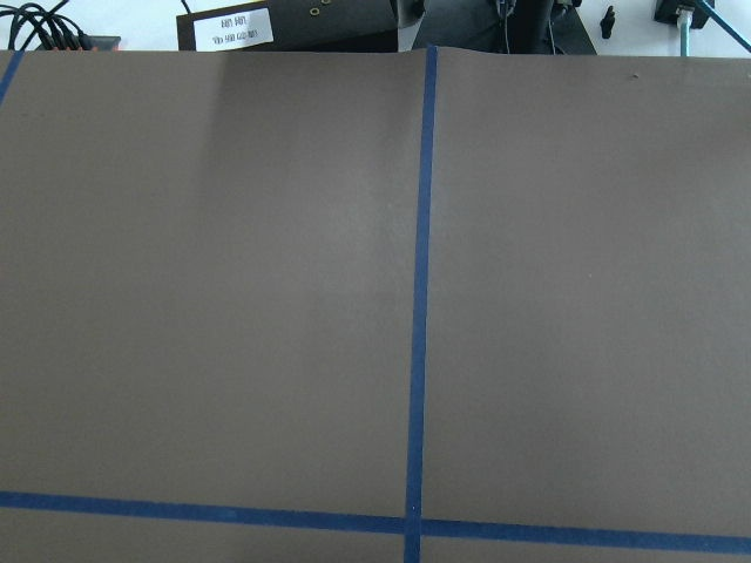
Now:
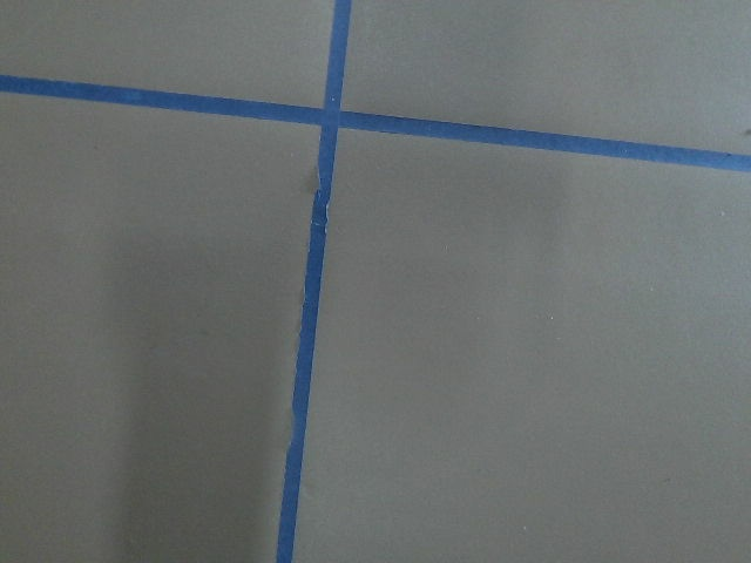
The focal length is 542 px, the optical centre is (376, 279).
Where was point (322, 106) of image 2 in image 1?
[404, 515]
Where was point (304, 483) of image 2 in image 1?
out of view
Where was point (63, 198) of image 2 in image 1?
out of view
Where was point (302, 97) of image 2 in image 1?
[384, 507]
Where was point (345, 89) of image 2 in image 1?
[424, 497]
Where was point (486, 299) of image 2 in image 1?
out of view
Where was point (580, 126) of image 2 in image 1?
[654, 521]
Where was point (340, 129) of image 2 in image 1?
[423, 536]
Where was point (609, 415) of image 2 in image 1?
out of view
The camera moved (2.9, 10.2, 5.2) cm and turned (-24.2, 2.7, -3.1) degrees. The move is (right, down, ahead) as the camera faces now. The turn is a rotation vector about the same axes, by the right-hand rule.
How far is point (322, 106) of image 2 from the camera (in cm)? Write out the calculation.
In image 1: (404, 515)
Lens distortion: small
Corrected for the turn = (404, 515) rotated by (24.2, -2.7, 3.1) degrees = (371, 273)
Shift in y = 273 − 106 = 167 px
Pixels from centre = 273 − 279 = -6 px
Depth = (focal length × move down − pixels from centre × move ahead) / shift = (542 × 10.2 − (-6) × 5.2) / 167 = (5528.4 − (-31.2)) / 167 = 5559.6 / 167 = 33.3 cm
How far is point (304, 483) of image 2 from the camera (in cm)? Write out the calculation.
In image 1: out of view, so can't triangulate
Depth ≈ 33.7 cm
